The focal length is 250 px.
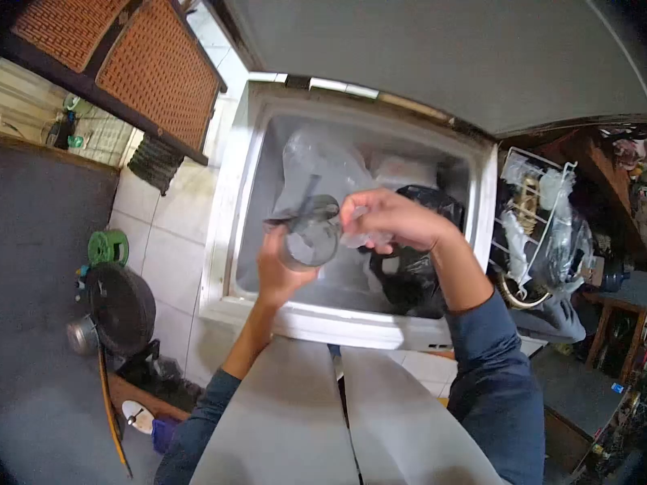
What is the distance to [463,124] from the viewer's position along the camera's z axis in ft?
1.37

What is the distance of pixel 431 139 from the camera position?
445mm

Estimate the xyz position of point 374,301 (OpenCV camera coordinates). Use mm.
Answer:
(122, 142, 579)

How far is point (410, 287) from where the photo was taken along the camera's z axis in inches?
19.60

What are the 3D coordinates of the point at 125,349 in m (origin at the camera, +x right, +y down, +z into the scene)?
(-1.174, 0.624, 1.014)

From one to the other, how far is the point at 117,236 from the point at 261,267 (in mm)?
1399

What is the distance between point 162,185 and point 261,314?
1254 millimetres

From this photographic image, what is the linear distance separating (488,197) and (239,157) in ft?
1.65

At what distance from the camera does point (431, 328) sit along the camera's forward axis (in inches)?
17.42

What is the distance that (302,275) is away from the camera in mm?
375

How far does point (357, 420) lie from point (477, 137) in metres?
0.55

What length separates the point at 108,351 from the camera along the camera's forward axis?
0.96 m

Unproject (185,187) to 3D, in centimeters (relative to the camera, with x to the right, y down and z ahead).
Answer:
(-75.4, -31.0, 119.0)

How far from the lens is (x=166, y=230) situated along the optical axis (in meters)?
1.21

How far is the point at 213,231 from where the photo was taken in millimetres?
405

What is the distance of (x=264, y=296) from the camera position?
0.37m
